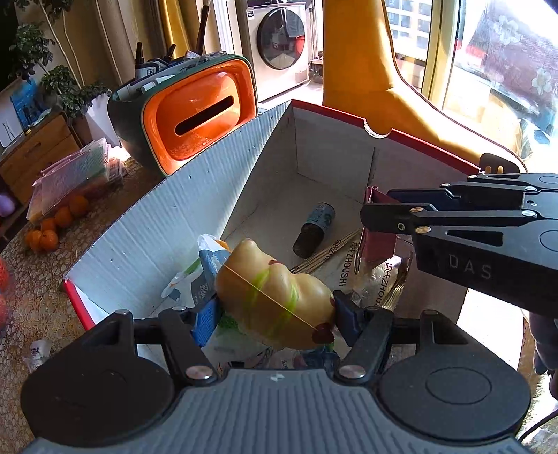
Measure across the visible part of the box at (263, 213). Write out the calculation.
Actual size ≈ 13.7 cm
Edges: (225, 137), (290, 266)
Size in pixels = √((290 − 225)² + (266 − 137)²) = 144 px
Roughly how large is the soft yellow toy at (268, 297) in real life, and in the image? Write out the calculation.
Actual size ≈ 6.7 cm
Edges: (220, 269), (333, 336)
Size in pixels = √((333 − 220)² + (336 − 269)²) = 131 px
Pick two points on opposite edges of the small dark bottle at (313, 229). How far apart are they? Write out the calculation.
Actual size ≈ 2.3 cm
Edges: (303, 224), (324, 236)
Size in pixels = √((324 − 303)² + (236 − 224)²) = 24 px
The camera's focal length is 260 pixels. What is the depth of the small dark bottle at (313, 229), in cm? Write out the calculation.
Depth = focal length × actual size / size in pixels = 260 × 2.3 / 24 = 24.9 cm
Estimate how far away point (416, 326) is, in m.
0.083
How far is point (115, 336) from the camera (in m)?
0.077
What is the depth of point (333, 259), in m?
0.247
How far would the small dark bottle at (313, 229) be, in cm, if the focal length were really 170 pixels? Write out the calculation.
Depth = focal length × actual size / size in pixels = 170 × 2.3 / 24 = 16.3 cm
